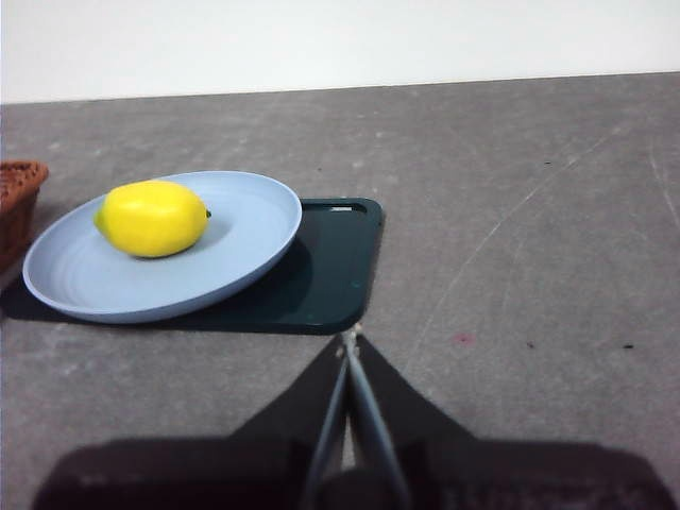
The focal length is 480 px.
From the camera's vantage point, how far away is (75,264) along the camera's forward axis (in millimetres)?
362

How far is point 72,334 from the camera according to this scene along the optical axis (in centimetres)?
32.2

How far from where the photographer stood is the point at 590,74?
2.264 ft

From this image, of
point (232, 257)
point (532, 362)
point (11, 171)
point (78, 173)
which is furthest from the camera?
point (78, 173)

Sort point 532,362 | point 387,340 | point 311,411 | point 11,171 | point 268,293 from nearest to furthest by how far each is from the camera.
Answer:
point 311,411
point 532,362
point 387,340
point 268,293
point 11,171

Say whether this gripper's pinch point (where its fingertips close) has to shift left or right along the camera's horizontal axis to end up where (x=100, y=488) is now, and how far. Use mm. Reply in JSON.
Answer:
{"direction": "left", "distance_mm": 28}

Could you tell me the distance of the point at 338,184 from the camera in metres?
0.475

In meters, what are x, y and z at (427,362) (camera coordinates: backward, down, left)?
(-0.276, 0.063, -0.046)

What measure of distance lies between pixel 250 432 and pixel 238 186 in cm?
38.0

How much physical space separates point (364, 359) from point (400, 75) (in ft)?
2.246

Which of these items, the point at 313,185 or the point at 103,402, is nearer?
the point at 103,402

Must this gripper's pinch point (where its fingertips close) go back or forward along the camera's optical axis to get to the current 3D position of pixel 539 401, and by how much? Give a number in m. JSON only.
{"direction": "forward", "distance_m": 0.125}

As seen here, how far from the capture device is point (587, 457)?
0.056m

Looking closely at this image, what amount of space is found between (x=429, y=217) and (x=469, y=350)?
153mm

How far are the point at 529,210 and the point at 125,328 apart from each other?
1.056ft

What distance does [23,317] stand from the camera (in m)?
0.335

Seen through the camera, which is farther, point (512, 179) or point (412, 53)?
point (412, 53)

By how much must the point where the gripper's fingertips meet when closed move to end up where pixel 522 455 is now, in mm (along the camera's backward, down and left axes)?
(67, -6, -19)

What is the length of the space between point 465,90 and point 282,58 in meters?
0.280

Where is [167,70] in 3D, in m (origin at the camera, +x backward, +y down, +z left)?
(-0.763, -0.290, 0.287)

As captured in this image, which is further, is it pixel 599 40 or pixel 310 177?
pixel 599 40

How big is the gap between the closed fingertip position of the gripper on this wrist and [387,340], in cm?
17.3

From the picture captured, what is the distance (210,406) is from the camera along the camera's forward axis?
0.263 metres

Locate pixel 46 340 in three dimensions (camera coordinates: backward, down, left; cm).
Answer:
(-31.9, 5.8, 20.1)

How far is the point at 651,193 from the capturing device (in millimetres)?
404

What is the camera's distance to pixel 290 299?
1.068 ft

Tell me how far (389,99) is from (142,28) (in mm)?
393
